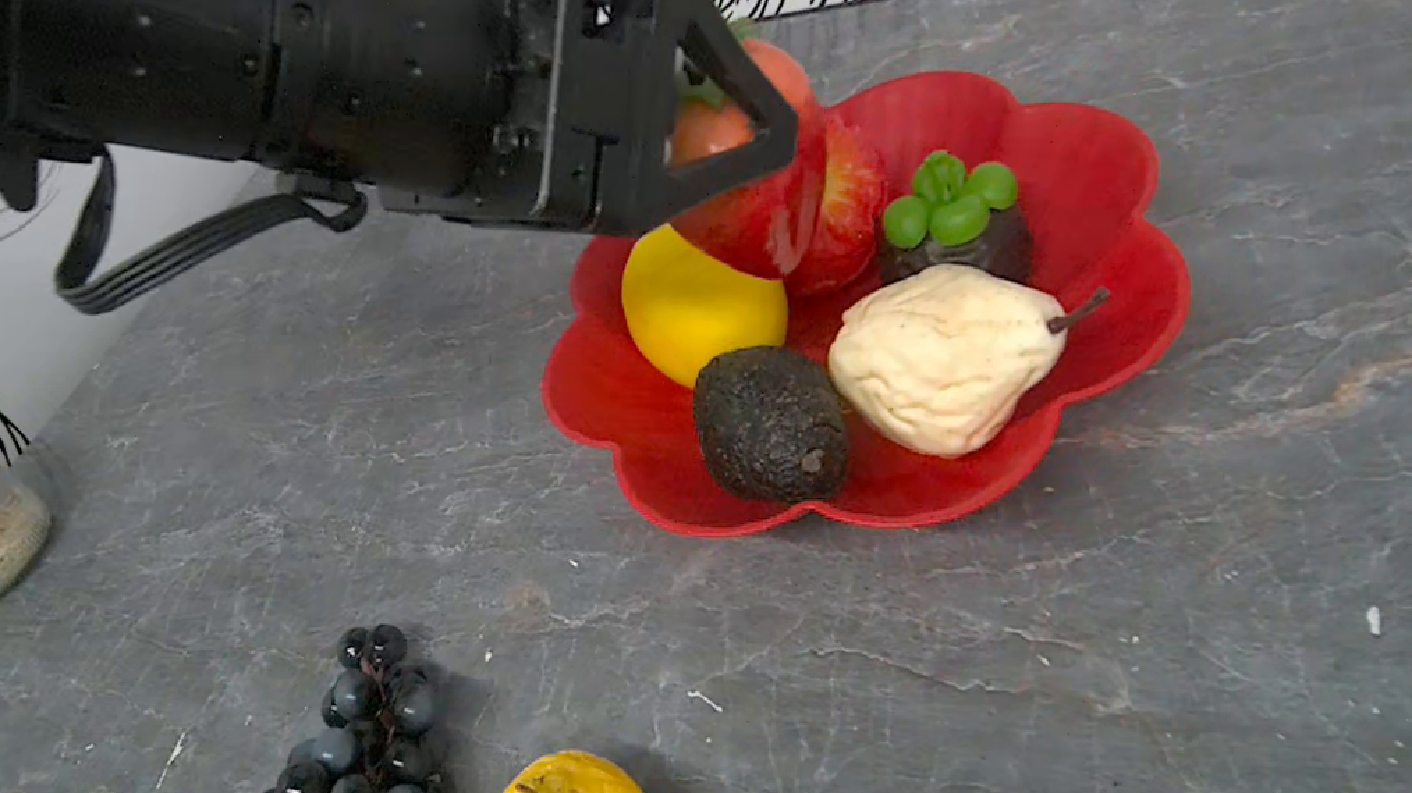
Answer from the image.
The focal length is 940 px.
[request] If the robot picked up the dark avocado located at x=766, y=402, would it need to carry it left or right to reach the glossy red flower-shaped bowl located at x=1082, y=159?
A) right
B) left
[reply] A)
[request] Quick check: is the dark avocado too wide for fingers that open to 70 mm?
A) Yes
B) No
[reply] B)
[request] Tell me whether the dark avocado needs to go down or up in the image to reach the glossy red flower-shaped bowl located at x=1082, y=159.
A) up
B) down
[reply] A)
